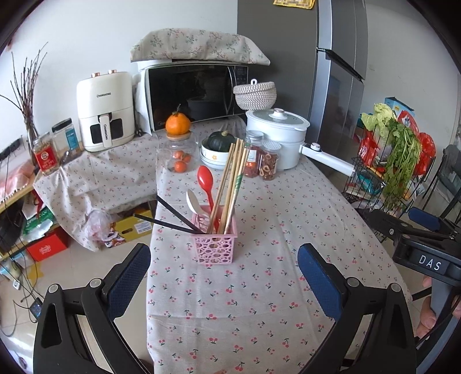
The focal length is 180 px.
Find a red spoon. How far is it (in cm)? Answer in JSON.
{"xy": [204, 174], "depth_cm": 31.5}
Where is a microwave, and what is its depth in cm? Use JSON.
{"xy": [197, 87], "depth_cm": 59.7}
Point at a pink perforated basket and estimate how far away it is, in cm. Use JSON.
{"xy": [215, 249], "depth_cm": 31.1}
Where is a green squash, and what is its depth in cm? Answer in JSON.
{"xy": [219, 140], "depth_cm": 58.6}
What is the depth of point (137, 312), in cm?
50.3
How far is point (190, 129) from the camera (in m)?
0.728
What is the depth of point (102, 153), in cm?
54.3
